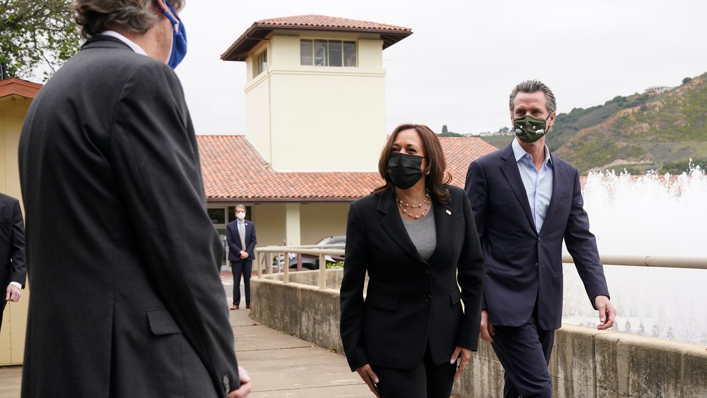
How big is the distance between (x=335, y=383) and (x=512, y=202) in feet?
13.4

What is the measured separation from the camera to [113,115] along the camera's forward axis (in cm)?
184

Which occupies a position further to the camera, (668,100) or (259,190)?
(668,100)

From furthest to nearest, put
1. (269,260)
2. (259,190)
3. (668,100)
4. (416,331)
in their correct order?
(668,100) → (259,190) → (269,260) → (416,331)

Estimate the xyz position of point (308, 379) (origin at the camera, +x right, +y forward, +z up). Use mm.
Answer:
(-485, 8094, -1941)

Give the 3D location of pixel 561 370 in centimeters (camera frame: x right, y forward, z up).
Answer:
(155, 562, -128)

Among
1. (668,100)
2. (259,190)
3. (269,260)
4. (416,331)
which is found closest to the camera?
(416,331)

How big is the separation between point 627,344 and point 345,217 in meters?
31.9

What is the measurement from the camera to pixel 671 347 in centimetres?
471

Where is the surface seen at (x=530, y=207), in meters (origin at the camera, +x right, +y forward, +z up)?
(1.04, 4.43, -0.05)

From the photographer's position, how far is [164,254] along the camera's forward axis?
1832mm

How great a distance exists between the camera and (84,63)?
194cm

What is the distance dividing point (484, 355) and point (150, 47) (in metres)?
5.05

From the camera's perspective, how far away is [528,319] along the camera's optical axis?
14.1 ft

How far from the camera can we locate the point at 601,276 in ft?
14.7

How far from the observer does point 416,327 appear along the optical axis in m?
3.82

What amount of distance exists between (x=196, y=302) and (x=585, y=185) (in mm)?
21709

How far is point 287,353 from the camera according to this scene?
392 inches

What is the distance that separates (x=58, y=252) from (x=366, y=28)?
35.1 m

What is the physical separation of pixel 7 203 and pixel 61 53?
20618 mm

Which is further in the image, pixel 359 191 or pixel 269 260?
pixel 359 191

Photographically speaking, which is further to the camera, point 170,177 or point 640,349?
point 640,349

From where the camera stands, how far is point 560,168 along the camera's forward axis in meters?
4.61
